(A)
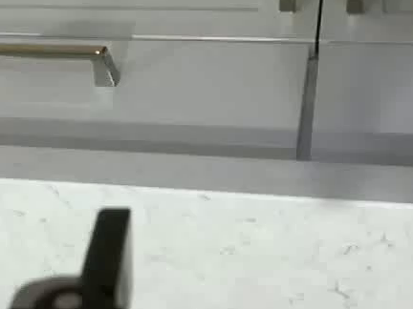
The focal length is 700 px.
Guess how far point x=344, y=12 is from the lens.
651 mm
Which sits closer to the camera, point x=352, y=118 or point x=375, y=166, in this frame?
Point x=375, y=166
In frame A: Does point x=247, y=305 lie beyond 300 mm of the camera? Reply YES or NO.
YES
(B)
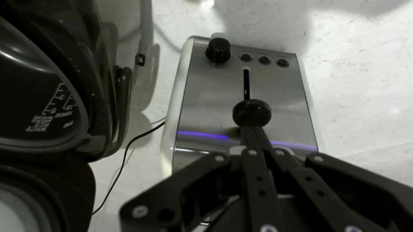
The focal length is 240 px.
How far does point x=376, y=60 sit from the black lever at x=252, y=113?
254 mm
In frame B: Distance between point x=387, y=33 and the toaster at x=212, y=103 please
245 mm
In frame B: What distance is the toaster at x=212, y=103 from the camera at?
237 mm
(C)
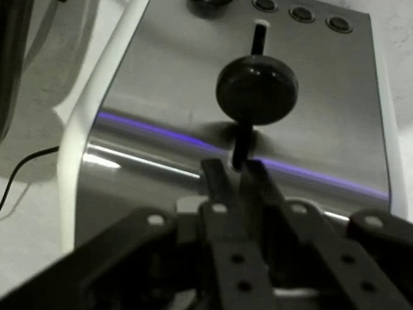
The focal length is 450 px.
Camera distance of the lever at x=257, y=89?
180 mm
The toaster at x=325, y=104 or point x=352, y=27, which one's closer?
The toaster at x=325, y=104
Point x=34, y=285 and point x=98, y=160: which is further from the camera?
Point x=98, y=160
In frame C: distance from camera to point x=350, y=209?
198 mm
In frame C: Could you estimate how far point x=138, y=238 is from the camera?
112 mm
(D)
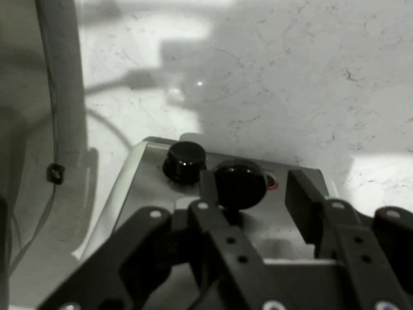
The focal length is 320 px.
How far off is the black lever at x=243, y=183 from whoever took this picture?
165 mm
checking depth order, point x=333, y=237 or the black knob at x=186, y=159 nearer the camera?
Point x=333, y=237
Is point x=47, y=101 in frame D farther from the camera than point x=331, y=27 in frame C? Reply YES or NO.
NO
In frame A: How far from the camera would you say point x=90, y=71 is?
578 mm
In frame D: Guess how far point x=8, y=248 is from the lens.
171 mm
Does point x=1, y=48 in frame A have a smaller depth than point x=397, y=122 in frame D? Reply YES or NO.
NO
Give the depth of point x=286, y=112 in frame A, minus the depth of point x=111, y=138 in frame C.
316 mm
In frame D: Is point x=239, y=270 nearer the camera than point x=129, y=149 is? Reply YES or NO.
YES
